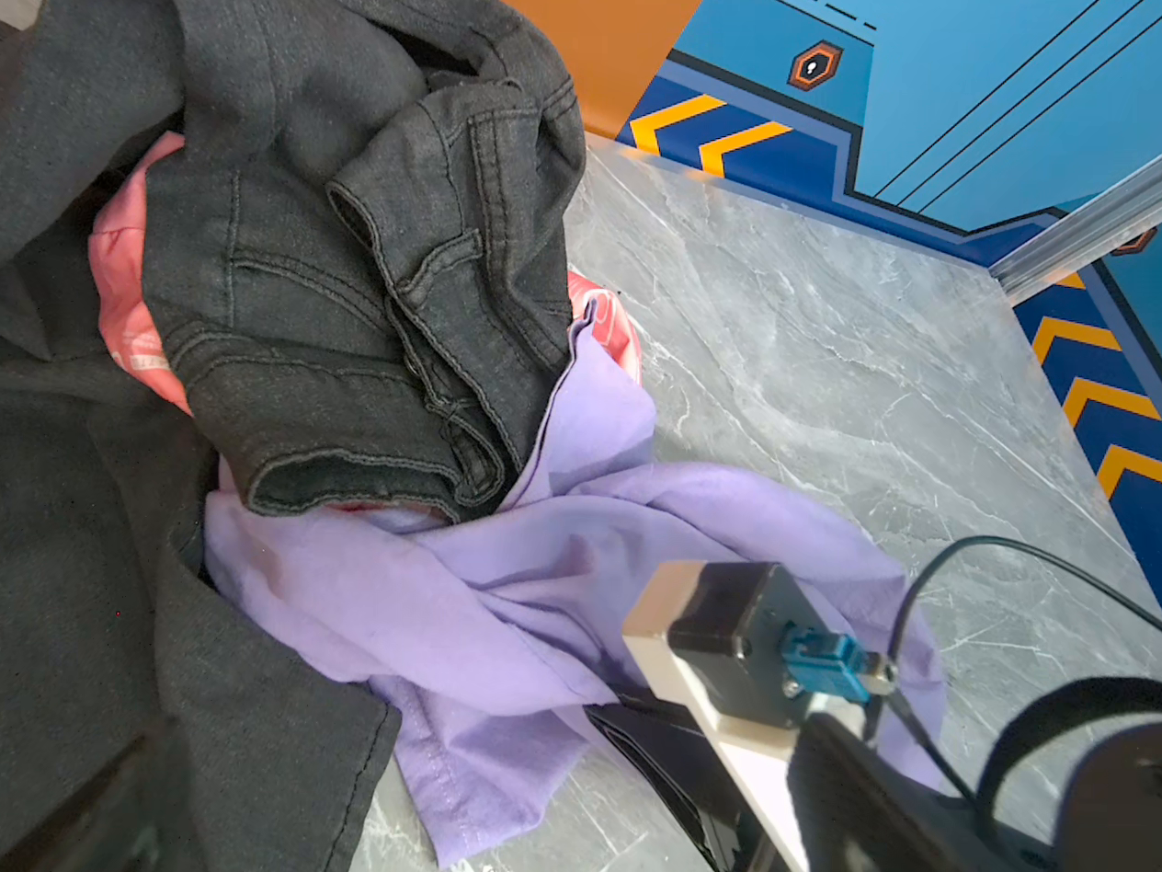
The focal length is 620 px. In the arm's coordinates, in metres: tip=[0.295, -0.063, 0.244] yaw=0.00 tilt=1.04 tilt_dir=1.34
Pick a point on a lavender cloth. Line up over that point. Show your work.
Lavender cloth: at (473, 617)
Going straight down, the gripper lands at: (312, 777)
Offset right in the image ≈ 0.044 m
Offset up in the image ≈ 0.049 m
Image right, in the arm's axes = (cos(yaw), sin(yaw)) = (cos(0.00), sin(0.00)) = (1.000, 0.000)
Image up, in the arm's axes = (-sin(yaw), cos(yaw)) = (0.000, 1.000)
Move = offset right × image right + offset up × image up = 0.044 × (1.000, 0.000) + 0.049 × (0.000, 1.000) = (0.044, 0.049) m
Goal = tip + move = (0.295, -0.063) + (0.044, 0.049) = (0.339, -0.014) m
Distance to move = √(0.044² + 0.049²) = 0.066 m
Lined up before the move (within 0.02 m)? 0.066 ≥ 0.02, so no
